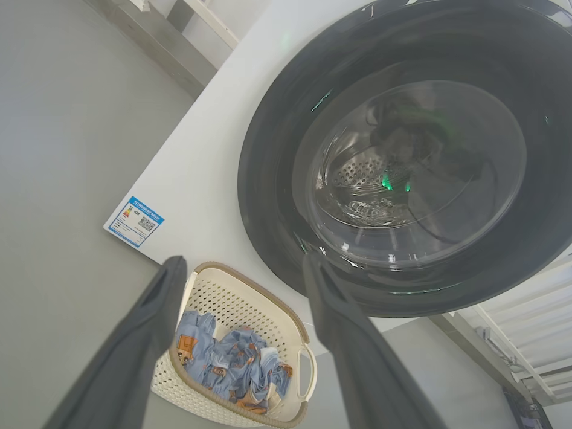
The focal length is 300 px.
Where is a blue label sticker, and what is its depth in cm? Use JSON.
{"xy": [138, 221], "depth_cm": 49.9}
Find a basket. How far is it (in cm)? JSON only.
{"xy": [221, 293], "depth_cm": 56.8}
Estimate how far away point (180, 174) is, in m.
0.435
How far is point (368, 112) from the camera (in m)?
0.370
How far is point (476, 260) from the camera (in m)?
0.438
